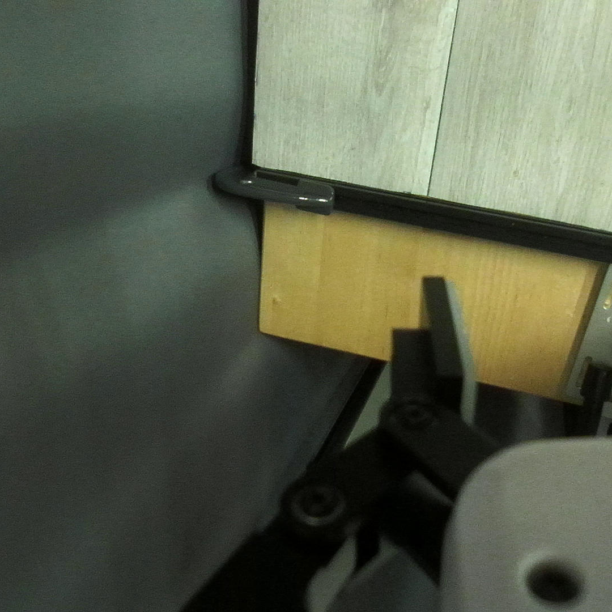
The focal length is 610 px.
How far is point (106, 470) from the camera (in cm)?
42.9
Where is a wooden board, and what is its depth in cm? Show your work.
Position in the image: (347, 262)
Edge pixels: (263, 262), (581, 331)
Apparent size = √((581 - 263)² + (331 - 262)²) = 325 px
Physical size ≈ 28.9 cm
Depth = focal length × physical size / apparent size = 610 × 28.9 / 325 = 54.2 cm
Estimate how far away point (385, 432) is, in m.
0.10
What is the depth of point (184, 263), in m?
0.48
